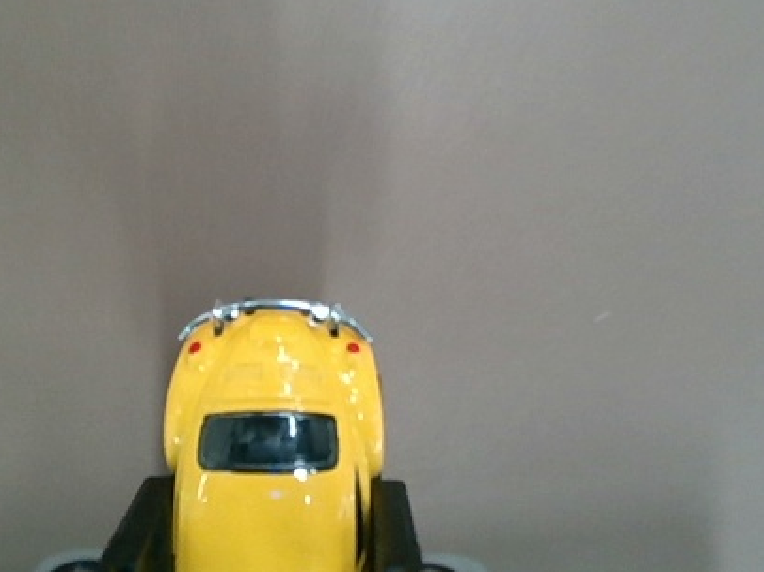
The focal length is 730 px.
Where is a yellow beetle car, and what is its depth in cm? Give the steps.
Location: (273, 422)
Edges: (175, 502), (367, 502)
Size in the image = 367 - 175 = 192 px
Real size ≈ 3.6 cm
Distance = focal length × real size / size in the image = 730 × 3.6 / 192 = 13.7 cm
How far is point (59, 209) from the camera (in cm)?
21.7
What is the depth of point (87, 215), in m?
0.217
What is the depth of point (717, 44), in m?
0.222
